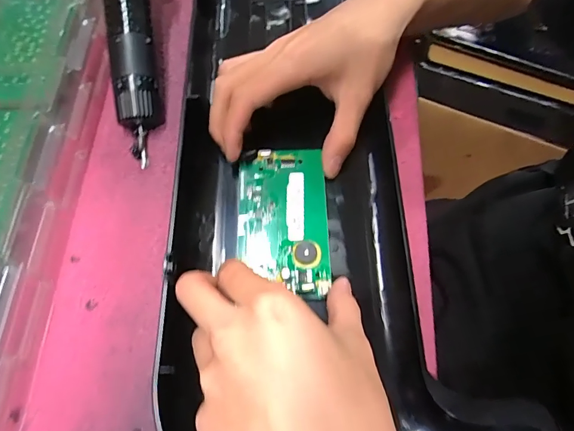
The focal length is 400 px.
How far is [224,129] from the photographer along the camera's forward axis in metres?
0.274

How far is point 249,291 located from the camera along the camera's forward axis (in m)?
0.189

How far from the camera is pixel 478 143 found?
649 millimetres

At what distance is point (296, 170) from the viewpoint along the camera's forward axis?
28.7 centimetres

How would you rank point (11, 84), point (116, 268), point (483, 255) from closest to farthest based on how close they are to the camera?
1. point (116, 268)
2. point (11, 84)
3. point (483, 255)

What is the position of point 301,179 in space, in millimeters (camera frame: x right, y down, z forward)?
(10, -25, 284)

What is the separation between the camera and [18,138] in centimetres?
28.4

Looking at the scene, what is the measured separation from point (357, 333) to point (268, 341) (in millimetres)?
55

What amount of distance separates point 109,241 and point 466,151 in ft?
1.896

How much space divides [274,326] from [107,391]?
136mm

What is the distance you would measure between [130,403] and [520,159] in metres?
0.646

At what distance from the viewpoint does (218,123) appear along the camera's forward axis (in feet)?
0.907

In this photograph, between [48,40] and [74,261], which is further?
[48,40]

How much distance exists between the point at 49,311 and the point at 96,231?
0.193 ft

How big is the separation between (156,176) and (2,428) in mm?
178

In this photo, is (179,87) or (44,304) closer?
(44,304)

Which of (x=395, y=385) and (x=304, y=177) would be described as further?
(x=304, y=177)

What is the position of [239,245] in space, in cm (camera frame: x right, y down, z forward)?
(-3.2, 2.0, 26.8)

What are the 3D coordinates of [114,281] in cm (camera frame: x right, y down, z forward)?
(-11.4, 4.3, 26.5)

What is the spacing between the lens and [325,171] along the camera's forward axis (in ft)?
0.923

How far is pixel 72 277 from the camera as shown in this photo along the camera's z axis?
0.268 metres

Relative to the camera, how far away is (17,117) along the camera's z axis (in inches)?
11.39

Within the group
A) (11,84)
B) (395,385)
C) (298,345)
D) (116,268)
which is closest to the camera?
(298,345)
